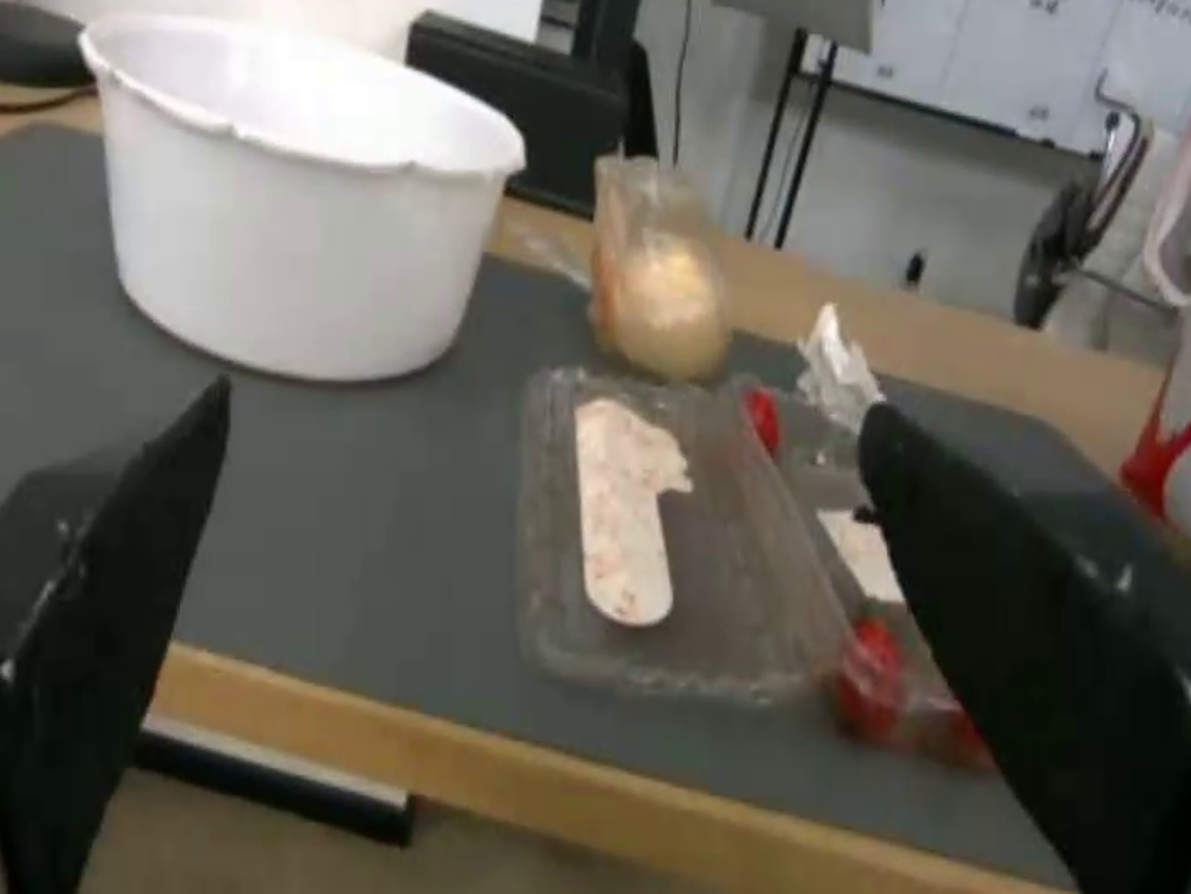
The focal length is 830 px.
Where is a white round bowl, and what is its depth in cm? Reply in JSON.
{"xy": [306, 187], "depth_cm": 35.0}
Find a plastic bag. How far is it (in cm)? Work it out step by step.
Position in the image: (658, 277)
Endpoints: (593, 267), (718, 270)
Span in pixels = √((718 - 593)² + (270 - 267)²) = 125 px
True span ≈ 7.8 cm
Depth = focal length · true span / span in pixels = 830 · 7.8 / 125 = 51.8 cm
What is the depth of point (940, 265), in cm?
332.5
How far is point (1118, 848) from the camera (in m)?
0.080
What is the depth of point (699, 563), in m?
0.347
